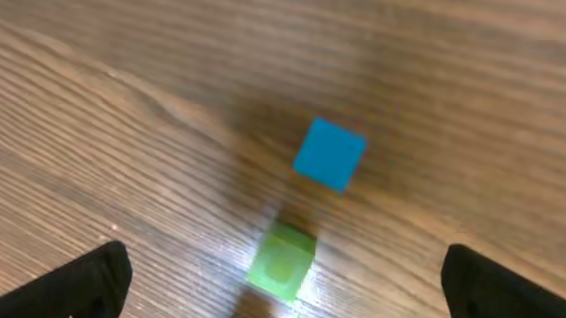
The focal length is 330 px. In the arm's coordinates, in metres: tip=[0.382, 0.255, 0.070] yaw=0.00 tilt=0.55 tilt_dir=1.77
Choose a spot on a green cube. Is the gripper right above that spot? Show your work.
Green cube: at (283, 260)
Going straight down, the gripper lands at: (302, 223)
Gap right in the picture ~ -0.007 m
Gap up in the picture ~ -0.014 m
Picture right, in the arm's axes = (cos(yaw), sin(yaw)) = (cos(0.00), sin(0.00)) = (1.000, 0.000)
Picture up, in the arm's axes = (-sin(yaw), cos(yaw)) = (0.000, 1.000)
Move = gap right * picture right + gap up * picture up = -0.007 * (1.000, 0.000) + (-0.014) * (0.000, 1.000) = (-0.007, -0.014) m
Target = tip + move = (0.382, 0.255) + (-0.007, -0.014) = (0.375, 0.241) m
Distance to move = sqrt((-0.007)**2 + (-0.014)**2) = 0.016 m
Lined up (within 0.02 m)? 0.016 < 0.02, so yes
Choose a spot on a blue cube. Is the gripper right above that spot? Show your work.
Blue cube: at (330, 152)
Going straight down, the gripper lands at: (302, 223)
Gap right in the picture ~ 0.014 m
Gap up in the picture ~ 0.036 m
Picture right, in the arm's axes = (cos(yaw), sin(yaw)) = (cos(0.00), sin(0.00)) = (1.000, 0.000)
Picture up, in the arm's axes = (-sin(yaw), cos(yaw)) = (0.000, 1.000)
Move = gap right * picture right + gap up * picture up = 0.014 * (1.000, 0.000) + 0.036 * (0.000, 1.000) = (0.014, 0.036) m
Target = tip + move = (0.382, 0.255) + (0.014, 0.036) = (0.396, 0.291) m
Distance to move = sqrt(0.014**2 + 0.036**2) = 0.039 m
Lined up (within 0.02 m)? 0.039 >= 0.02, so no
